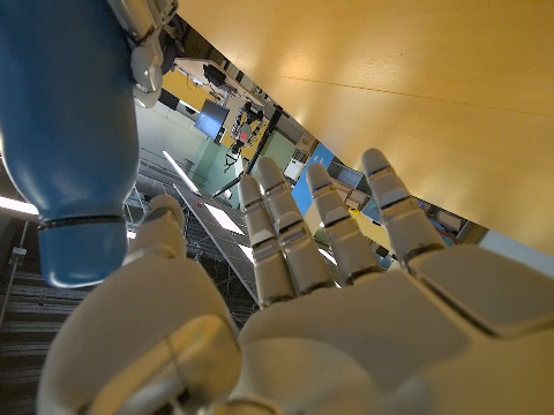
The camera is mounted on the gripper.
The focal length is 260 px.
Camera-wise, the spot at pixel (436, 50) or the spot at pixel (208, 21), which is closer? spot at pixel (436, 50)
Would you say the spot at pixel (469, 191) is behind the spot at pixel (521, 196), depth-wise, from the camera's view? Yep
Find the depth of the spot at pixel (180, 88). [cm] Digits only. 526.4
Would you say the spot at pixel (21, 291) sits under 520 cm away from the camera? Yep
